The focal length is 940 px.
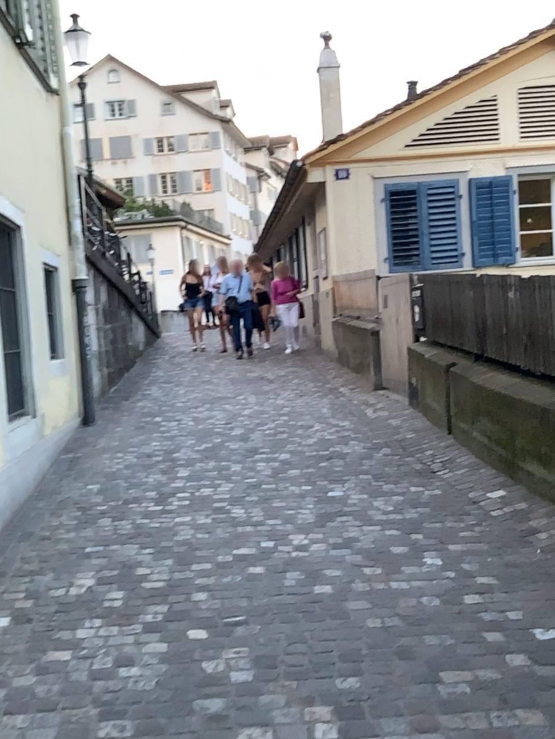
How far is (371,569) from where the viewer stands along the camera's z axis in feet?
14.0

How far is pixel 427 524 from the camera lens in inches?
195

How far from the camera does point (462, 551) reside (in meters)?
4.47

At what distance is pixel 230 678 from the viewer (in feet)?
10.3

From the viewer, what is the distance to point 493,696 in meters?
2.97

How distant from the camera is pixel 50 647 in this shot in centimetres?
346

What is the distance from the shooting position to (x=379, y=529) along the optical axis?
4.90 m

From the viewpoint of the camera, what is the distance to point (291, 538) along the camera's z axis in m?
4.80
